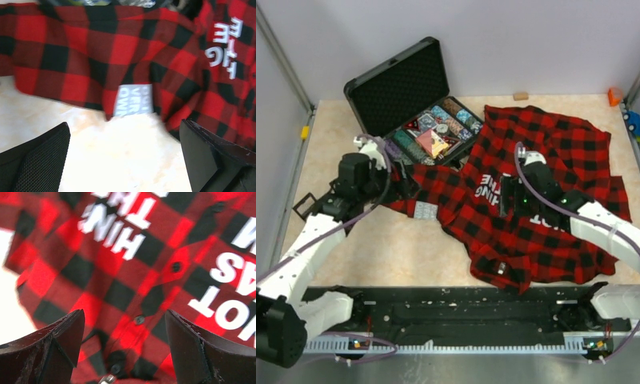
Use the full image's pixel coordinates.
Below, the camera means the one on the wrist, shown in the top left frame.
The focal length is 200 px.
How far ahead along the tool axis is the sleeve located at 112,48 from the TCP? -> 5.5 in
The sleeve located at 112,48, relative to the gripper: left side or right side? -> left
